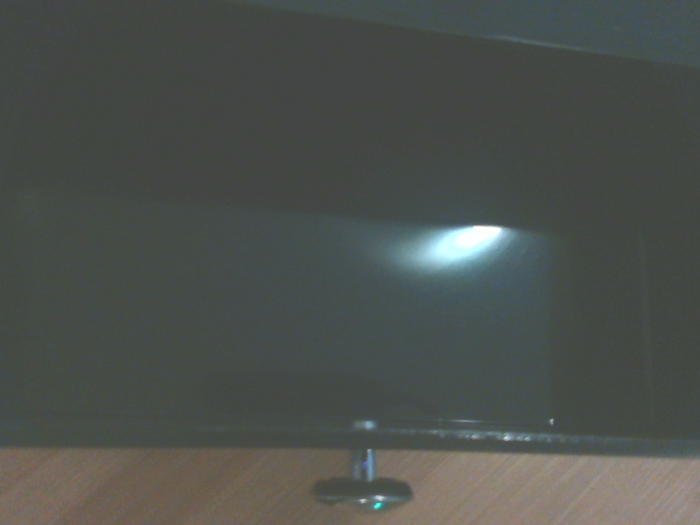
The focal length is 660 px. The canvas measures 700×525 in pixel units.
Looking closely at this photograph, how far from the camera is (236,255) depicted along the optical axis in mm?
253

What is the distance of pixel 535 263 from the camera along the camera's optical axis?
0.28m

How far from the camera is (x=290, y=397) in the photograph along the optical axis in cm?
24.7

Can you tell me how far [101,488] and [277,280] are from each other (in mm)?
95

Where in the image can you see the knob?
(361, 488)

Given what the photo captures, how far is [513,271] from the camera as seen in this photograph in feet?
0.90

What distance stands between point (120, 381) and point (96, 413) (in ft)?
0.04

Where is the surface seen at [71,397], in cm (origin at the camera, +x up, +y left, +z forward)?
(-4.4, 9.6, 23.3)

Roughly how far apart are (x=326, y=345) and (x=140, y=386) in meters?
0.07

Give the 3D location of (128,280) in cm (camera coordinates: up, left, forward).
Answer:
(-0.4, 8.0, 24.4)

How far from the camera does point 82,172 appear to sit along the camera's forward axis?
24.6 cm

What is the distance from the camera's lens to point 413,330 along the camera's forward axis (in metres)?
0.26

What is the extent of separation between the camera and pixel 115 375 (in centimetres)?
23.7

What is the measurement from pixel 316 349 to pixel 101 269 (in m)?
0.08

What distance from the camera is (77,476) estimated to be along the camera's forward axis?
231mm
